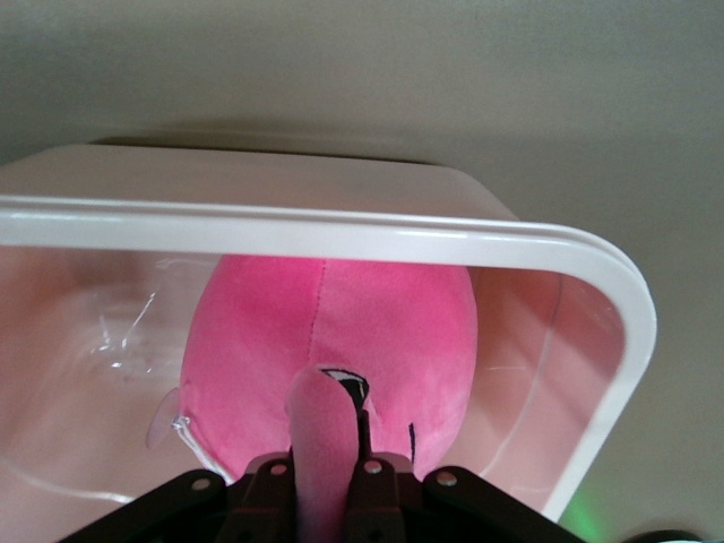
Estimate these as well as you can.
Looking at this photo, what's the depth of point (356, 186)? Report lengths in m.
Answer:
0.189 metres
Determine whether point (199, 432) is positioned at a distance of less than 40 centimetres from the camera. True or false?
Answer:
true
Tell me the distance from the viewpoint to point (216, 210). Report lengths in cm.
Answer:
13.3 centimetres
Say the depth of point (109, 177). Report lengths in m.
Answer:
0.176 metres
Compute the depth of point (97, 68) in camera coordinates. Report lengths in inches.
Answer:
9.2 inches
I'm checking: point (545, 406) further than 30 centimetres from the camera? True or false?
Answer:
false
